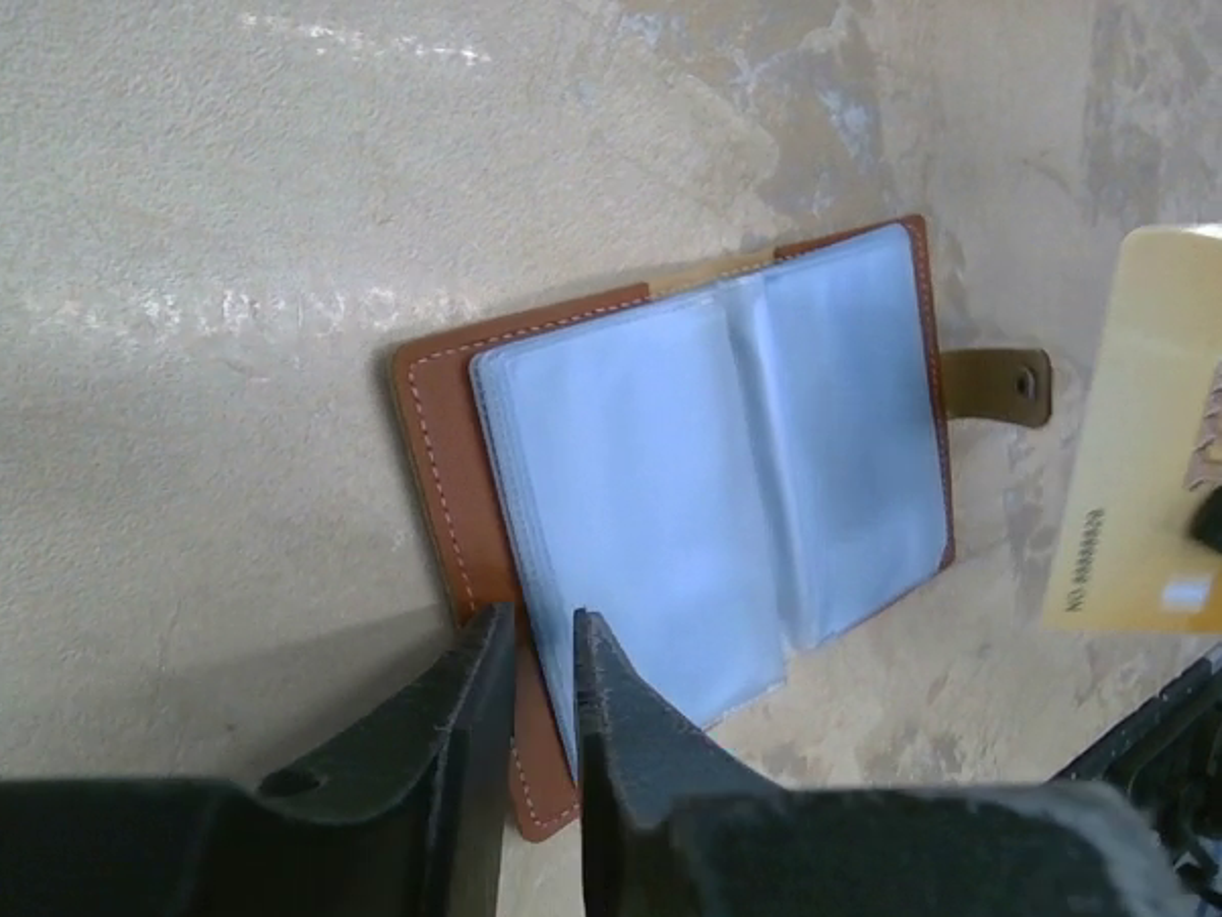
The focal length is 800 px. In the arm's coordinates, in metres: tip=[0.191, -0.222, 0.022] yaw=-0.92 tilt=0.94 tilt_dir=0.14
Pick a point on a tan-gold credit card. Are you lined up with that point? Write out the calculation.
Tan-gold credit card: at (1129, 570)
Spot straight below the gripper: (506, 613)
Gap right in the image: about 0.112 m
Gap up in the image: about 0.008 m
Image right, in the arm's axes = (cos(yaw), sin(yaw)) = (cos(-0.92), sin(-0.92)) = (0.606, -0.796)
Image up, in the arm's axes = (-sin(yaw), cos(yaw)) = (0.796, 0.606)
Move = gap right * image right + gap up * image up = 0.112 * (0.606, -0.796) + 0.008 * (0.796, 0.606) = (0.074, -0.084) m
Target = tip + move = (0.191, -0.222) + (0.074, -0.084) = (0.265, -0.306) m
Distance to move = sqrt(0.074^2 + (-0.084)^2) = 0.112 m
Lined up (within 0.02 m)? 0.112 >= 0.02, so no
